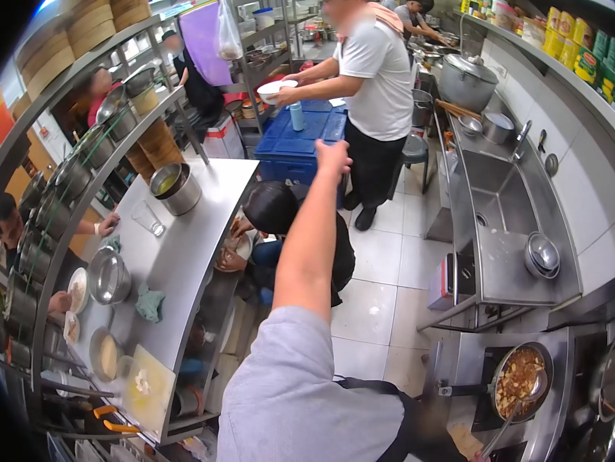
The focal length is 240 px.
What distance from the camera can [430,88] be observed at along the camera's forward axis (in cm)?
166.9

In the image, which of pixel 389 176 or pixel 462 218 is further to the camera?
pixel 389 176

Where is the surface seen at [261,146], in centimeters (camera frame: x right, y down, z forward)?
(-32.6, -57.8, 153.7)

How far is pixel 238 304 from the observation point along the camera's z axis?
122.9cm

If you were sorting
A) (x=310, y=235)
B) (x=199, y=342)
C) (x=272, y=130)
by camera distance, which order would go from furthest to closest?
(x=272, y=130)
(x=199, y=342)
(x=310, y=235)

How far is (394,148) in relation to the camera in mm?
1116

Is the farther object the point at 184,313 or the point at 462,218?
the point at 462,218

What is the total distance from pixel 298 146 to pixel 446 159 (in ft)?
3.273

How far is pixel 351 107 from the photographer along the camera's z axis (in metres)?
1.025

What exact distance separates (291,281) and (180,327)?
1.856ft

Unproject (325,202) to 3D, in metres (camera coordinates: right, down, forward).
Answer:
(0.033, -0.052, 0.436)

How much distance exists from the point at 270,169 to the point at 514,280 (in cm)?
160.1

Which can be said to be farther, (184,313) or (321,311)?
(184,313)

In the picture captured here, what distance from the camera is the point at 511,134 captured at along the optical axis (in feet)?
2.826

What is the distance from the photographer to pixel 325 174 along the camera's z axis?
1.562 feet

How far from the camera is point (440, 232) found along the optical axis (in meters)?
1.369

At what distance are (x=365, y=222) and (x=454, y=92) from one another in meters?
1.123

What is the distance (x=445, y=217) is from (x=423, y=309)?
0.632 m

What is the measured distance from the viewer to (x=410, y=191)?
1979 mm

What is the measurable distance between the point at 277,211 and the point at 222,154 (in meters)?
1.276

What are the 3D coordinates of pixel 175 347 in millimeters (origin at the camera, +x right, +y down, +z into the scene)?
(-443, 375, 620)

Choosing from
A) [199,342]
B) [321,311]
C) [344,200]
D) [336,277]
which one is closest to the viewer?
[321,311]

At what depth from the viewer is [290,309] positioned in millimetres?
278
